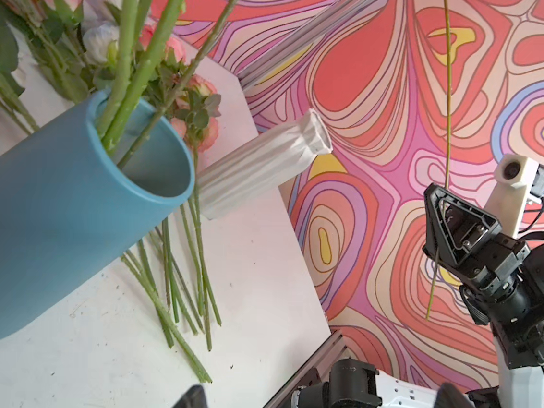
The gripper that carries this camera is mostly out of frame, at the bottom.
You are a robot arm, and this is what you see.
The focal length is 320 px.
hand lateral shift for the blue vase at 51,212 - left: 5.6 inches
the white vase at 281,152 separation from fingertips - 16.2 inches
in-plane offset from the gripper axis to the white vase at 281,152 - left: 2.2 inches, down: 1.7 inches
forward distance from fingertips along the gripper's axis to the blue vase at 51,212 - 3.6 inches
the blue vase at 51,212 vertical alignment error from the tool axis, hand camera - up: 0.6 inches
